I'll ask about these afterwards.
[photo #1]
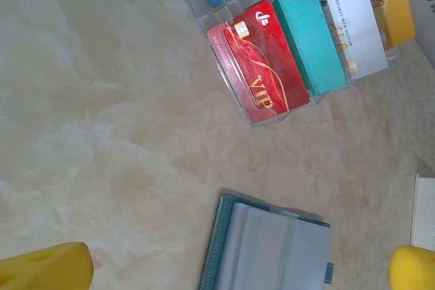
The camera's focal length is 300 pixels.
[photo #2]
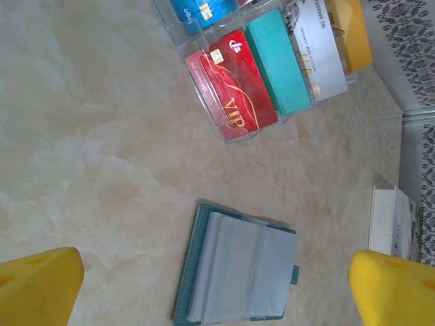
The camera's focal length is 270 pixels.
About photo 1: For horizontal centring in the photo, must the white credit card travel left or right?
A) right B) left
B
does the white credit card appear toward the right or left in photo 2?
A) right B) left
A
